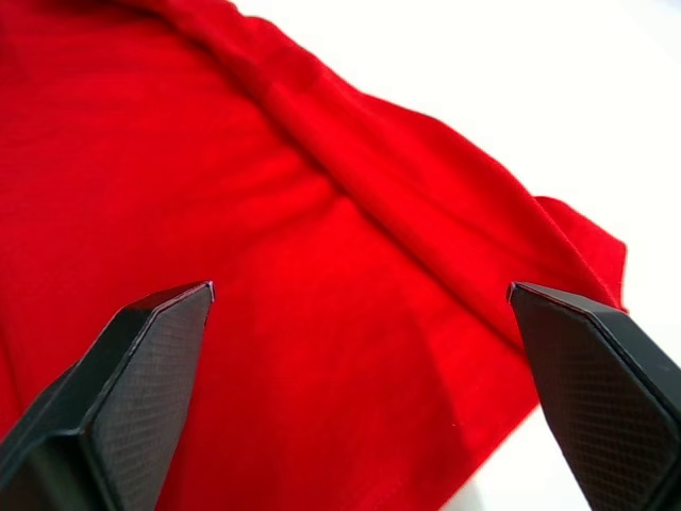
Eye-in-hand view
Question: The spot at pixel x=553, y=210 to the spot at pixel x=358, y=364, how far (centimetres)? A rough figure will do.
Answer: 11 cm

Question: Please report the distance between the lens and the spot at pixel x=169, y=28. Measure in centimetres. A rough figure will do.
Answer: 27 cm

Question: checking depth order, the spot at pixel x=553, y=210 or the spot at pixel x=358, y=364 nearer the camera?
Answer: the spot at pixel x=358, y=364

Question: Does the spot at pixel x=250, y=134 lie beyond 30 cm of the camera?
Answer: nope

